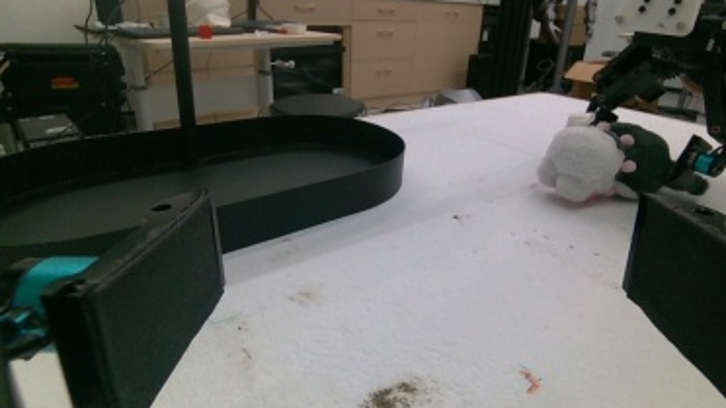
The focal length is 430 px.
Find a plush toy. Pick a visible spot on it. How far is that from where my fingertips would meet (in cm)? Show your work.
Where the fingertips would meet: pixel (416, 212), depth ~ 11.4 cm
Plush toy: pixel (605, 161), depth ~ 30.1 cm
Forward = object depth - fingertip depth = 30.1 - 11.4 = 18.7 cm
Right of the fingertips ~ 15.1 cm
Down from the fingertips ~ -2.4 cm
Total distance = sqrt(forward**2 + right**2 + down**2) = sqrt(18.7**2 + 15.1**2 + (-2.4)**2) = 24.2 cm
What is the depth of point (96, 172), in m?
0.32
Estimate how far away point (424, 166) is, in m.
0.38
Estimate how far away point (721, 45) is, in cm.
29.6
